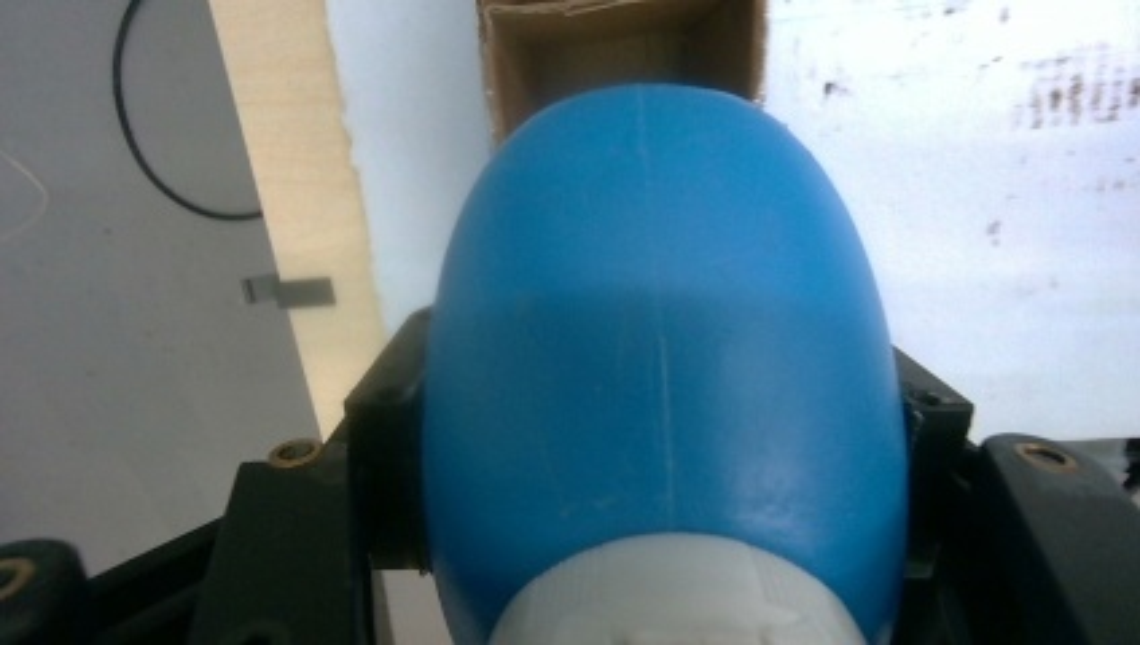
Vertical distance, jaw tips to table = 293 mm
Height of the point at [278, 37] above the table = 0 mm
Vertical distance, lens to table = 398 mm
